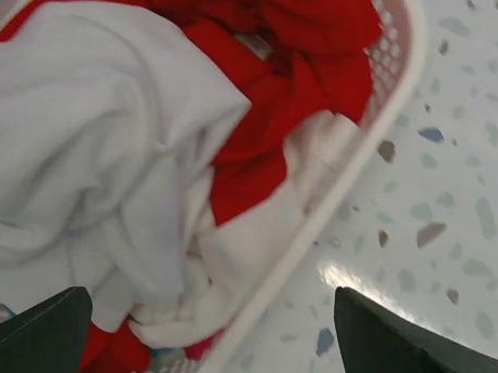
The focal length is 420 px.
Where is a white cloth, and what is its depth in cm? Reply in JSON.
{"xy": [57, 147], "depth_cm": 17.7}
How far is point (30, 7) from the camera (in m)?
0.258
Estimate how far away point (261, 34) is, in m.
0.262
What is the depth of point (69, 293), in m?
0.132
